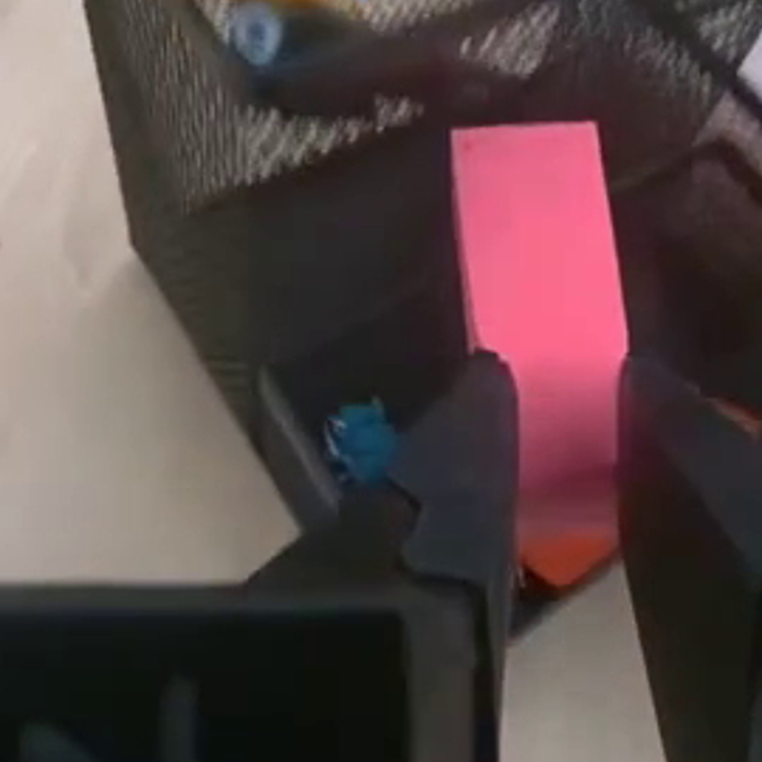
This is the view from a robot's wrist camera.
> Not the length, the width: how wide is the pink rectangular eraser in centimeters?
1.9
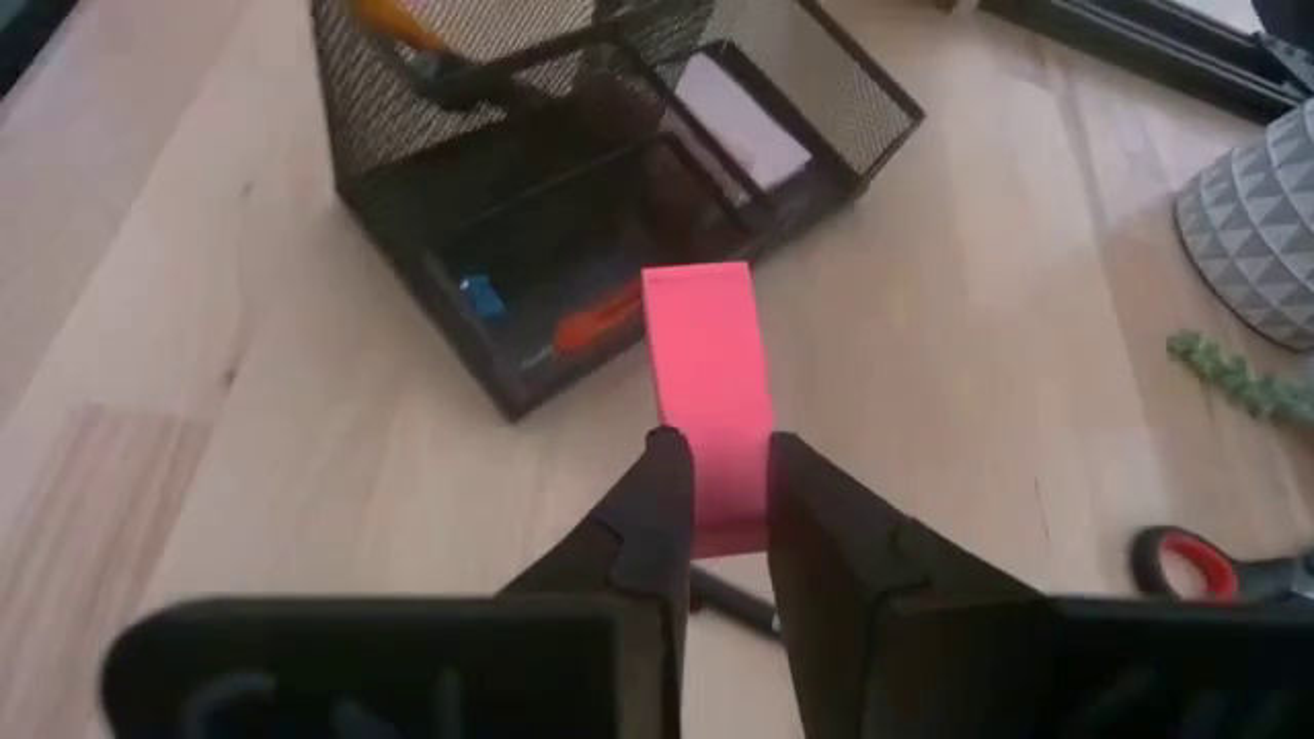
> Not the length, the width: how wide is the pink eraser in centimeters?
1.8
